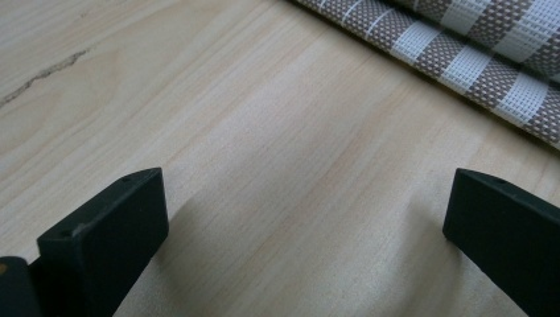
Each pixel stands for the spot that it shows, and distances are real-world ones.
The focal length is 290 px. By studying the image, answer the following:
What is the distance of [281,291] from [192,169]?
53mm

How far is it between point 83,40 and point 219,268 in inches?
4.90

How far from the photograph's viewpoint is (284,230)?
0.322 feet

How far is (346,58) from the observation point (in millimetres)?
129

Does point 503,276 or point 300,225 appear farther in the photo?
point 300,225

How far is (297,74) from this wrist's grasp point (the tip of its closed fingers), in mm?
46

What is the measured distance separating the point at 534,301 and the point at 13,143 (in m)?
0.171

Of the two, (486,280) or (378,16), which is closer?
(486,280)

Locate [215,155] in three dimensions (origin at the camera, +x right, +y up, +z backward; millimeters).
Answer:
(-25, 1, -110)

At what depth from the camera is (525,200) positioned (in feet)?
0.209

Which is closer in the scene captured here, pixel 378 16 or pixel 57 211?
pixel 57 211

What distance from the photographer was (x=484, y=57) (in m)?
0.114

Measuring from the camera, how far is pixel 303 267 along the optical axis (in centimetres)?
9.3

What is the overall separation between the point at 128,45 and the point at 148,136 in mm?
52

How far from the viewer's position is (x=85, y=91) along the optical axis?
0.122 meters

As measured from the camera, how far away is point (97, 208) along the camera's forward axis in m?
0.060

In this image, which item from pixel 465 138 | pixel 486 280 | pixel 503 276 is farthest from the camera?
pixel 465 138

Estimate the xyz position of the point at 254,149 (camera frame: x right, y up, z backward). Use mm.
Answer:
(-10, 3, -111)

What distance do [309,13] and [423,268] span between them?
12.2cm

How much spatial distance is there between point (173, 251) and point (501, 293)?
0.106 m

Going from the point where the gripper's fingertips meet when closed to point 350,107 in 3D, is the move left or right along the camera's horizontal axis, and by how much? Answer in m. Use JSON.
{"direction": "right", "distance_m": 0.020}

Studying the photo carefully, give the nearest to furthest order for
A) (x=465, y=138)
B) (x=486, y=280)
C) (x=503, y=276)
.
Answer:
1. (x=503, y=276)
2. (x=486, y=280)
3. (x=465, y=138)

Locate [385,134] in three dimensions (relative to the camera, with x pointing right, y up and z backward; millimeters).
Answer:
(42, 10, -113)

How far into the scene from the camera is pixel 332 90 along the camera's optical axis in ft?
0.401

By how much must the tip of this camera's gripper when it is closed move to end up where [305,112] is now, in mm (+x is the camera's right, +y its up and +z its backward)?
(1, 26, -4)

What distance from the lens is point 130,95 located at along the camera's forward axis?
0.121 meters

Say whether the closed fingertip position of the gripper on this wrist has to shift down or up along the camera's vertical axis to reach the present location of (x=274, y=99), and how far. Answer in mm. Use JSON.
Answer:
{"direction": "up", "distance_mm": 32}
